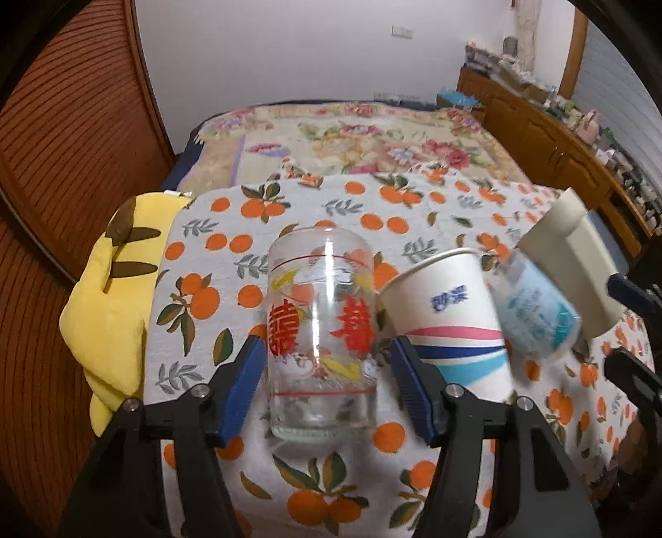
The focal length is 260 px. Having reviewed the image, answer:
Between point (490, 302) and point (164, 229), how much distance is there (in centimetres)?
42.2

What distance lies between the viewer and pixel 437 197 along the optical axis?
0.251 m

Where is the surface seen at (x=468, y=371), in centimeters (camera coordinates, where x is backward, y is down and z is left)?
(-10.5, 4.7, -6.8)

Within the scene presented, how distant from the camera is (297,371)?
10.6 centimetres

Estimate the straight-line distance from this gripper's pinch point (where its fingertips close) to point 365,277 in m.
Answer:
0.039

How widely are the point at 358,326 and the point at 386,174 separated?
0.206m

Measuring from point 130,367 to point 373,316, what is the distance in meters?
0.297

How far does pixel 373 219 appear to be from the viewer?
225mm

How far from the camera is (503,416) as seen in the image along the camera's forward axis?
0.061m

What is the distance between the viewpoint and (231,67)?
123.2 cm

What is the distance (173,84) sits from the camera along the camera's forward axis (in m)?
1.178

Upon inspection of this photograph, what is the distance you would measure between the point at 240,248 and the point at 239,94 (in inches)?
74.44

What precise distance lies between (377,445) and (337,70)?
6.771ft

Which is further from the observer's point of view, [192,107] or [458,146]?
[192,107]

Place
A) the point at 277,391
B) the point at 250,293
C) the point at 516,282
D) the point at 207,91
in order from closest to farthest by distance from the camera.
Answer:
the point at 277,391 < the point at 516,282 < the point at 250,293 < the point at 207,91

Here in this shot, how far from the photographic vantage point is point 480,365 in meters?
0.104

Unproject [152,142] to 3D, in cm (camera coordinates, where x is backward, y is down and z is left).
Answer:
(-67.8, -49.1, 65.8)

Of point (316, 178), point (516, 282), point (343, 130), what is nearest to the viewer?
point (516, 282)

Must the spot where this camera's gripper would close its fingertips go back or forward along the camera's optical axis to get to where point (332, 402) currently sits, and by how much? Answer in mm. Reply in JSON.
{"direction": "back", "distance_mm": 30}

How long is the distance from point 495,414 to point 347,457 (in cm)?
9.7

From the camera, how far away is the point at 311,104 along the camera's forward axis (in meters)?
1.005

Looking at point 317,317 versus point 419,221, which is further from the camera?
point 419,221

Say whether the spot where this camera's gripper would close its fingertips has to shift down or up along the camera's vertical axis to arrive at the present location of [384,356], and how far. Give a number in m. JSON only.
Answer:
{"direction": "down", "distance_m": 0.019}

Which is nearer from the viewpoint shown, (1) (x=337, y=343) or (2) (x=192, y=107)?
(1) (x=337, y=343)

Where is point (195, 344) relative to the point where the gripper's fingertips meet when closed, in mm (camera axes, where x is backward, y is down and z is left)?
(-25, 13, 93)

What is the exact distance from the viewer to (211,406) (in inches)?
2.74

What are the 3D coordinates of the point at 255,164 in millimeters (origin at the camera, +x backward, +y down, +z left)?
(-658, -317, 210)
